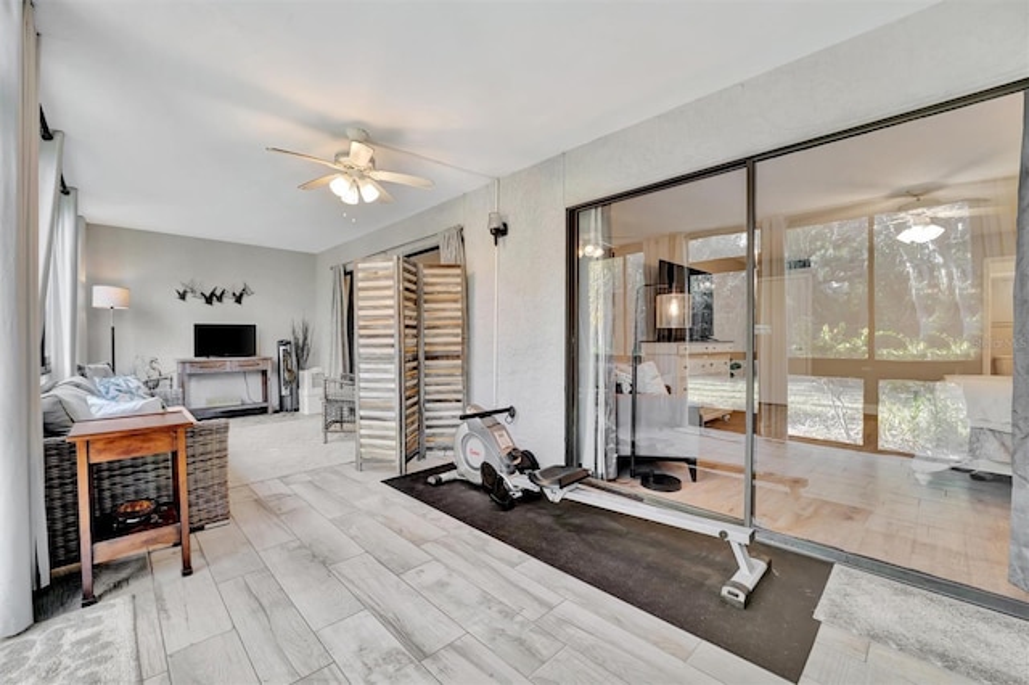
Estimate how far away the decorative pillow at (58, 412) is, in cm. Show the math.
Edge pixels: (55, 394), (55, 436)
True span ≈ 23.3 cm
Apparent span = 436 - 394 = 42 px
Focal length ≈ 410 px
Distance = focal length × true span / apparent span = 410 × 23.3 / 42 = 227.5 cm
